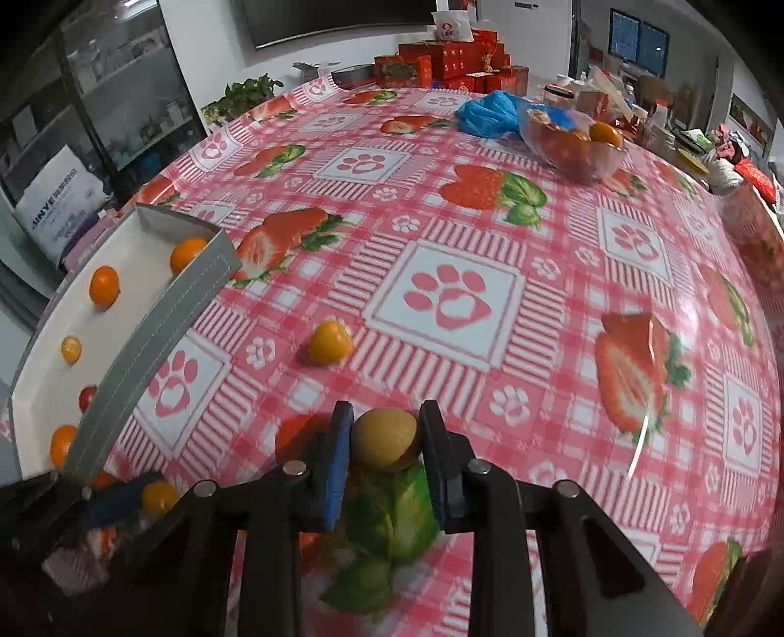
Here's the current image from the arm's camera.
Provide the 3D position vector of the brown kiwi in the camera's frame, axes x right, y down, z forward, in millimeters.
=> [1, 37, 103]
